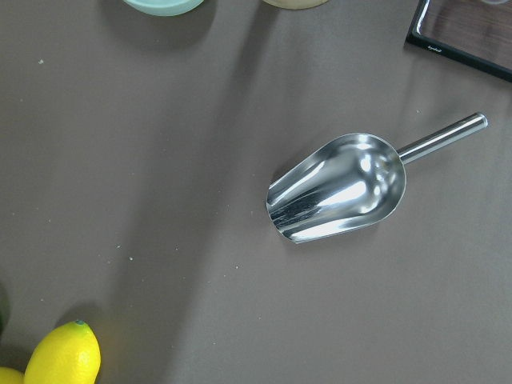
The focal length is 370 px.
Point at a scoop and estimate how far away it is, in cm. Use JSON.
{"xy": [336, 188], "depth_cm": 39.6}
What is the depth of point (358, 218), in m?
0.395
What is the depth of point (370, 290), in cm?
41.6
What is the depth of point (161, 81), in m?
0.424
